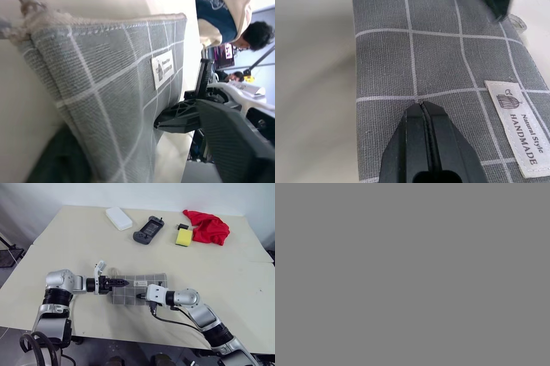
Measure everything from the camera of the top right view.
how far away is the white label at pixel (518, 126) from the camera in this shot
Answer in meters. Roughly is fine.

0.10 m

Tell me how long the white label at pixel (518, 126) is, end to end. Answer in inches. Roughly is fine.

2 in

